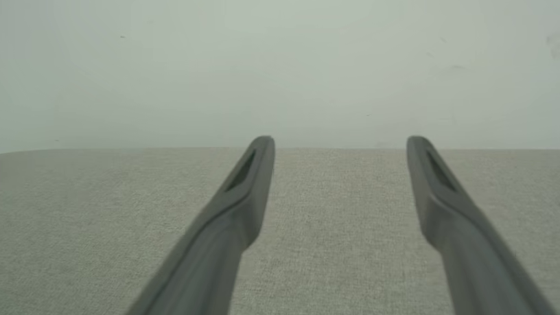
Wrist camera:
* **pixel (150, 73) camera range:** 0.736 m
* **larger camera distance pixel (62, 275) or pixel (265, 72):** Pixel (265, 72)
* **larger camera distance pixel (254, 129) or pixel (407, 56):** Pixel (254, 129)
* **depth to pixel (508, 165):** 0.375 m
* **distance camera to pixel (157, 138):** 0.815 m
